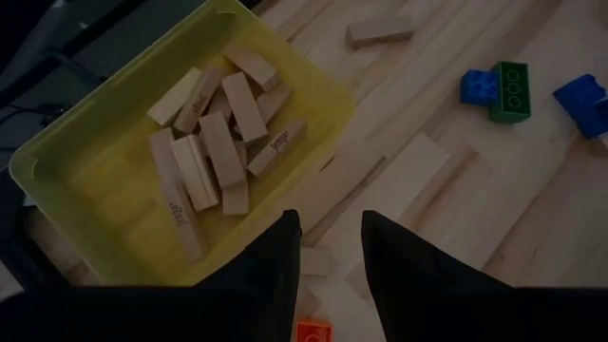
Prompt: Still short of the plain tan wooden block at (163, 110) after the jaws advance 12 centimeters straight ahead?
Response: yes

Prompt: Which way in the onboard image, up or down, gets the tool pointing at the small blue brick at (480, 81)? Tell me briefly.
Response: Move up in the image.

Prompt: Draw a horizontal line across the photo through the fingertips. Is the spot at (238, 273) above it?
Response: No.

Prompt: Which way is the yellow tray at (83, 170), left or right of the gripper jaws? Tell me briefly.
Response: Going by the photo, left.

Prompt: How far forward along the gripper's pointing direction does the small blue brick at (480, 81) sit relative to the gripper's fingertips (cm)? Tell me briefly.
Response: Roughly 25.5 centimeters ahead of the tips.

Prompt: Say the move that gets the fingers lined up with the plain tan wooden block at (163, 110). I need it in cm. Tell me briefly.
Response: Shift 16.1 centimeters left and 0.8 centimeters up.

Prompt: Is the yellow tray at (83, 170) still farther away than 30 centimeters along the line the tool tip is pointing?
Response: no

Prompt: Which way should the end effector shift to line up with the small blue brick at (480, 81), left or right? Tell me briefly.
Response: For the small blue brick at (480, 81), it's right.

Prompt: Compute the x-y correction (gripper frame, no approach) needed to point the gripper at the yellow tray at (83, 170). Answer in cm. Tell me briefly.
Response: Move the gripper 24.5 centimeters left and 5.0 centimeters down.

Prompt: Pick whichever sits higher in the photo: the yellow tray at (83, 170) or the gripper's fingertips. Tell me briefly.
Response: In the photo, the yellow tray at (83, 170) appears higher than the gripper's fingertips.

